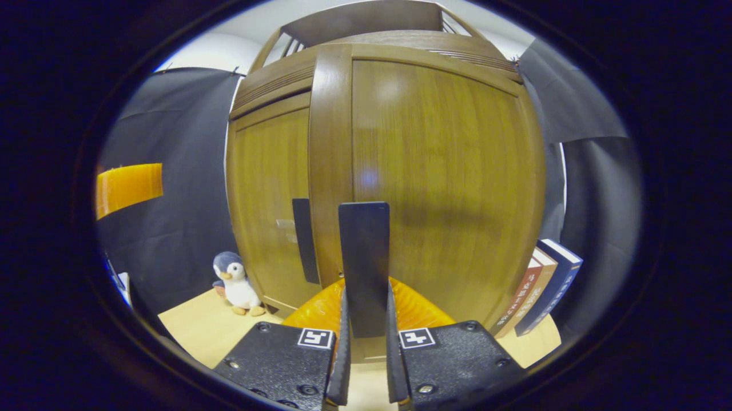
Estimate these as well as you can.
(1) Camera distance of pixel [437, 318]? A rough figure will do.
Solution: In camera coordinates, pixel [437, 318] has a depth of 8 centimeters.
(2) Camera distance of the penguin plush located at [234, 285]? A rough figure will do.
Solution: In camera coordinates, the penguin plush located at [234, 285] has a depth of 38 centimeters.
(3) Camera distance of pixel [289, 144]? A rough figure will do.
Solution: In camera coordinates, pixel [289, 144] has a depth of 25 centimeters.
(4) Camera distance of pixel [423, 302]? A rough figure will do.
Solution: In camera coordinates, pixel [423, 302] has a depth of 10 centimeters.
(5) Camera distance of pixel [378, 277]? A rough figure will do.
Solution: In camera coordinates, pixel [378, 277] has a depth of 11 centimeters.
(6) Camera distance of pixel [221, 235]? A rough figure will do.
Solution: In camera coordinates, pixel [221, 235] has a depth of 70 centimeters.
